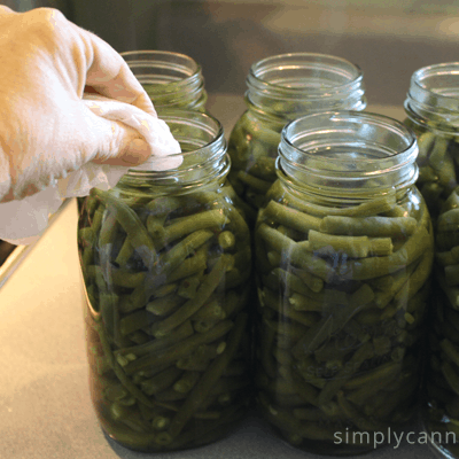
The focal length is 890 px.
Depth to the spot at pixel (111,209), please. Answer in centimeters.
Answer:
45.3 centimeters
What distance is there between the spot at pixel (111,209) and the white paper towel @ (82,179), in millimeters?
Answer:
38 millimeters
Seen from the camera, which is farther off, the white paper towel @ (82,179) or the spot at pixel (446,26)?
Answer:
The spot at pixel (446,26)
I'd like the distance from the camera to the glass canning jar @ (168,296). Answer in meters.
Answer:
0.454 meters
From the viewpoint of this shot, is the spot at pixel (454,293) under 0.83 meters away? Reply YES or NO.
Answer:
YES
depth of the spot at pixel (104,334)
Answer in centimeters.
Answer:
47.5 centimeters
